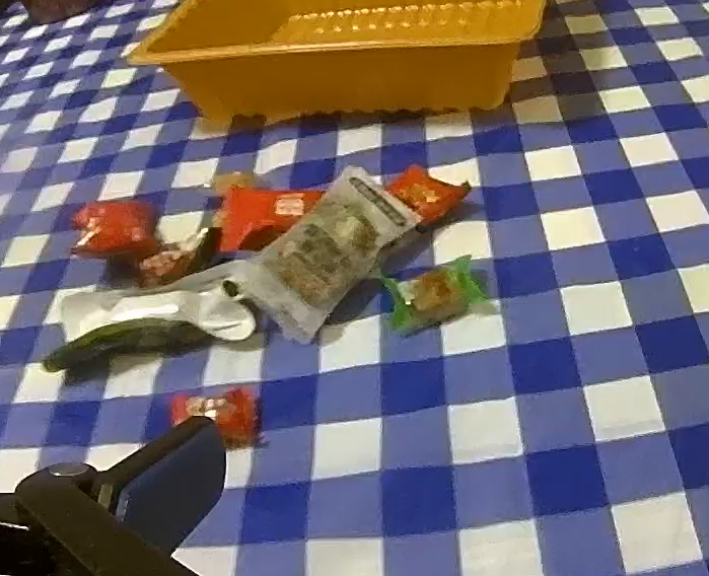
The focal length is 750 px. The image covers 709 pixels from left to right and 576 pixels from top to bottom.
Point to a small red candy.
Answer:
[216,412]

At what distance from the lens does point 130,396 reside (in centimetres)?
35.1

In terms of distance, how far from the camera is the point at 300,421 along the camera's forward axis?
317 millimetres

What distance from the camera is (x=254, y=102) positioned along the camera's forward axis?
502mm

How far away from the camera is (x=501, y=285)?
1.140 feet

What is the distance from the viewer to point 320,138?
1.568ft

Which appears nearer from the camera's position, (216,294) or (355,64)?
(216,294)

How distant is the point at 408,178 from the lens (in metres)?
0.397

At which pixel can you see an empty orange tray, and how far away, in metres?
(361, 70), 0.451 metres

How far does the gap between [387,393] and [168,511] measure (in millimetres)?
212

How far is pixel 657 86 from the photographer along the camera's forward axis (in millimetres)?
440

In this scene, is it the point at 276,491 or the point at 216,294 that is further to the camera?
the point at 216,294

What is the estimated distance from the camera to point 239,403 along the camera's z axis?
32.3cm

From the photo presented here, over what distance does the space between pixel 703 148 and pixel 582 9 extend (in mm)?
204

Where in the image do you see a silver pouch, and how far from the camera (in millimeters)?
(332, 254), 351 millimeters

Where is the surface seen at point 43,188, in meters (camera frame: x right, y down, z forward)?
(-0.227, -0.068, 0.514)

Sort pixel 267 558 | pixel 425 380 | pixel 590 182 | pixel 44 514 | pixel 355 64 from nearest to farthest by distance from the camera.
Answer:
pixel 44 514 → pixel 267 558 → pixel 425 380 → pixel 590 182 → pixel 355 64

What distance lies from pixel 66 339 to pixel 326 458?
0.174 meters

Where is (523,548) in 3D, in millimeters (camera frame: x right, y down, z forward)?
(57, 92, 251)

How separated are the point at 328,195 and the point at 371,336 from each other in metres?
0.075

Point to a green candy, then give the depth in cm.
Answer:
[437, 295], 33.2 cm
